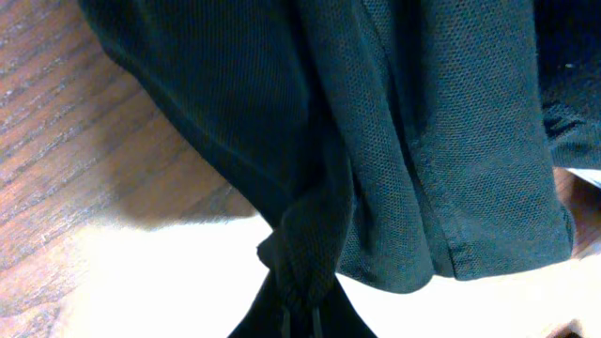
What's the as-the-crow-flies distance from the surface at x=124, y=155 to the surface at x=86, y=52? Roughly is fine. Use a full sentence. distance from the surface at x=124, y=155 to the surface at x=86, y=52 is roughly 3 cm
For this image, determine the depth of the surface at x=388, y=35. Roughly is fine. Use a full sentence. The depth of the surface at x=388, y=35 is 8 cm.
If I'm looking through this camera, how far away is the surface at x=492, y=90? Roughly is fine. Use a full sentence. In camera coordinates, the surface at x=492, y=90 has a depth of 8 cm.
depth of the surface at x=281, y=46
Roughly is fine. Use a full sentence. The camera sees the surface at x=281, y=46 at a depth of 8 cm.
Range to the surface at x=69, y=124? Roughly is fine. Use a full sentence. The range from the camera to the surface at x=69, y=124 is 9 cm.
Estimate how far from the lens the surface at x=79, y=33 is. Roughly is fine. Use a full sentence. The distance from the camera to the surface at x=79, y=33 is 9 cm.
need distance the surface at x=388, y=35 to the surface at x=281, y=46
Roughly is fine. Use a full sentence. Between the surface at x=388, y=35 and the surface at x=281, y=46, the distance is 3 cm.
